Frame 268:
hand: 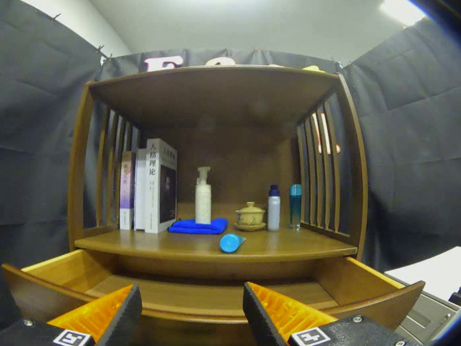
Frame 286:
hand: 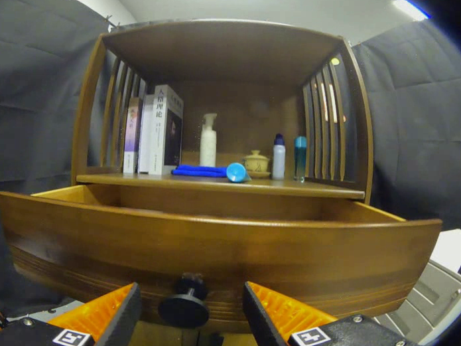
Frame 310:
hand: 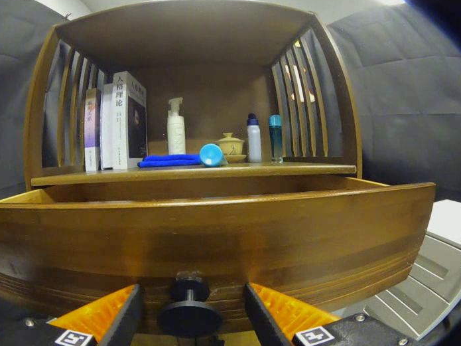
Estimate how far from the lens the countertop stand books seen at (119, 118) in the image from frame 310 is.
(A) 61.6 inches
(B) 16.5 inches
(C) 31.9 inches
(B)

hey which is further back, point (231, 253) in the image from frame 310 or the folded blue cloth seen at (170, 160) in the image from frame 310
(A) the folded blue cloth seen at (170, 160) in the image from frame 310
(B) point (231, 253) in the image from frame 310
(A)

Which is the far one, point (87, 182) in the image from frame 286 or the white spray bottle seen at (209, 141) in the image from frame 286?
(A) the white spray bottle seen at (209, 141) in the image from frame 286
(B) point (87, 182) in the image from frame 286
(A)

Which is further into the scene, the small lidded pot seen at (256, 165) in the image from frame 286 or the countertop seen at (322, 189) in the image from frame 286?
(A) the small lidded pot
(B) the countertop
(A)

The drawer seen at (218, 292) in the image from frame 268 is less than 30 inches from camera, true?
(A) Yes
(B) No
(A)

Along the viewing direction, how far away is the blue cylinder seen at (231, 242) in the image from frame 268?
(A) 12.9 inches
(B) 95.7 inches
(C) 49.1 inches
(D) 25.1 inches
(A)

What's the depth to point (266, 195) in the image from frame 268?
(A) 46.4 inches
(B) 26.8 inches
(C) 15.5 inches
(B)

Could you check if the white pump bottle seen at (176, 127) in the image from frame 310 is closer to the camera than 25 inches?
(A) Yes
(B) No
(A)

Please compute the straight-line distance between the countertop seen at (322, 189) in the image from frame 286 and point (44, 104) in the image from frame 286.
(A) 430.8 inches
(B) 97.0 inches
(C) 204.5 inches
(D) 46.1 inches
(D)

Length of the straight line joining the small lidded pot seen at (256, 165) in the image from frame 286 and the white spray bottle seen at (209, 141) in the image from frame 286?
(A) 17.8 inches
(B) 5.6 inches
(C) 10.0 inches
(B)

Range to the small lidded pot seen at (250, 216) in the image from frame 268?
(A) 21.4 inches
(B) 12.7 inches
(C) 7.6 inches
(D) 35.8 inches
(A)

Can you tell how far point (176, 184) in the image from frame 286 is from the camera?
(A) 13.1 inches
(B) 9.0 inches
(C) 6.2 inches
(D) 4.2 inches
(A)

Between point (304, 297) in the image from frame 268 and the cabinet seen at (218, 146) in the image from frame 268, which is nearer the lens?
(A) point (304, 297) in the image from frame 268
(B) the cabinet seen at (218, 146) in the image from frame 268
(A)

